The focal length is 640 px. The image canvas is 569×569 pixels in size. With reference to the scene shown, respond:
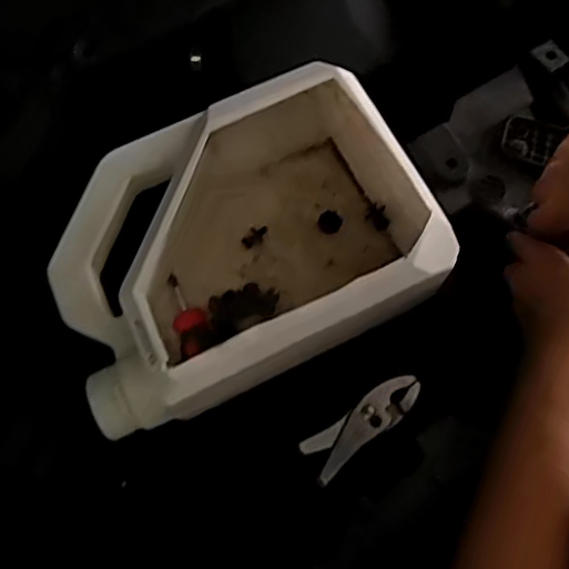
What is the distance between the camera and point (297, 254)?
0.544 m

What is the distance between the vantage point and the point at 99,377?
451 mm

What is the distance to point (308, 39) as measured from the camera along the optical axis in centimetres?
68.1

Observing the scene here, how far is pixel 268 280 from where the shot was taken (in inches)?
21.46

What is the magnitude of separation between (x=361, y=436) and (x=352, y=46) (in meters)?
0.411

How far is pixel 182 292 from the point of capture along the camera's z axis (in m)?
0.532

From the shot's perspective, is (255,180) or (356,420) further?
(255,180)

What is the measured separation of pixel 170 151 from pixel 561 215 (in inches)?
11.87

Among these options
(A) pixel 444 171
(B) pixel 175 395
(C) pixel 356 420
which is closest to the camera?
(B) pixel 175 395

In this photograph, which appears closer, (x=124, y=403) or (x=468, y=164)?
(x=124, y=403)

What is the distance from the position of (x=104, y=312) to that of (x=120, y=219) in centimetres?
7.6

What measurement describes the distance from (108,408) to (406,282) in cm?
21.7

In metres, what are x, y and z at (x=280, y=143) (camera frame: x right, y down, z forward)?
(-0.004, -0.129, 0.575)

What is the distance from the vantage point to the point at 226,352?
0.425 metres

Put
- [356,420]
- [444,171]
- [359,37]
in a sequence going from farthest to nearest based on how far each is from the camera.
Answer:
[359,37] > [444,171] > [356,420]

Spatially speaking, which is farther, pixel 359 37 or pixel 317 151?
pixel 359 37

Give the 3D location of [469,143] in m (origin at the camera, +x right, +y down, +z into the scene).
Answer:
(0.169, -0.129, 0.580)

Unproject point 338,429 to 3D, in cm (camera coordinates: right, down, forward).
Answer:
(4.1, 10.9, 51.4)

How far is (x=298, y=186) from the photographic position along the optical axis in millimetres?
576

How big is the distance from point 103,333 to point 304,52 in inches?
15.40

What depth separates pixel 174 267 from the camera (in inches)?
21.31

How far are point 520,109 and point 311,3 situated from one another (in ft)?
0.807

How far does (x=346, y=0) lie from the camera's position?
670 mm
